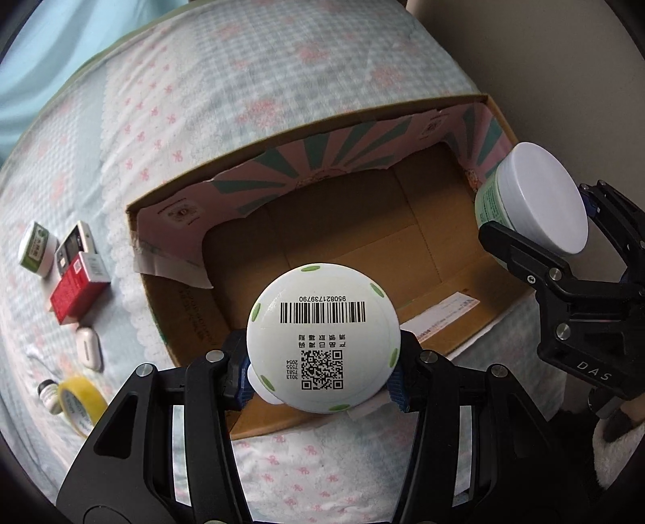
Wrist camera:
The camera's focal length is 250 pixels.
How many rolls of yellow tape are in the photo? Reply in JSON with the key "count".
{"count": 1}
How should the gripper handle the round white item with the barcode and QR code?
Hold it firmly by its sides without squeezing too hard, and keep it steady until it is over a clear spot.
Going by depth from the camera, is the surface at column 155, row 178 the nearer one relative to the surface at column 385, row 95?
Yes
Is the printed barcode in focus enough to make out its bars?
Yes, the barcode is sharp enough for its dark bars to stand out clearly.
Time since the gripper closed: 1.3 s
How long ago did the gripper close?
1.3 s ago
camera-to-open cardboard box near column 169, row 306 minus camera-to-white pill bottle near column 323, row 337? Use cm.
Around 7.5 centimetres
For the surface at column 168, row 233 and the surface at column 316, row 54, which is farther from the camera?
The surface at column 316, row 54
